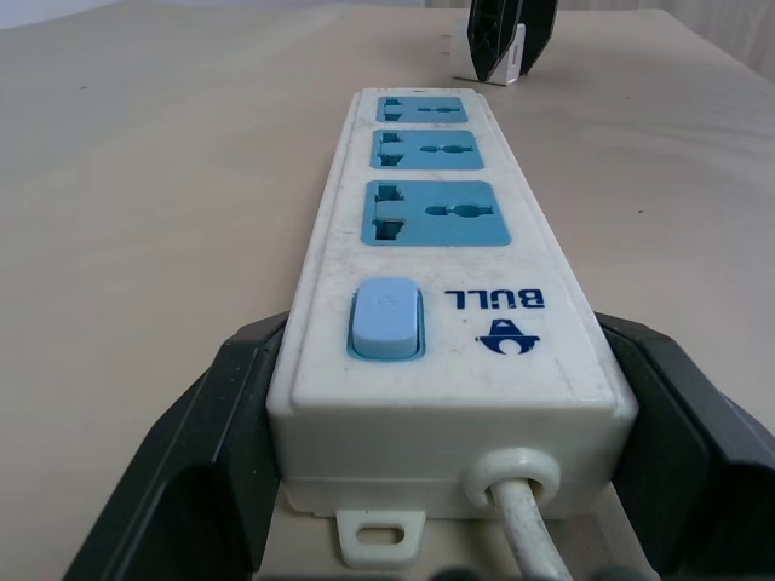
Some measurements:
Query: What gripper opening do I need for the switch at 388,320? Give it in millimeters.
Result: 11
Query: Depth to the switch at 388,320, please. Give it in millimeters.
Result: 77
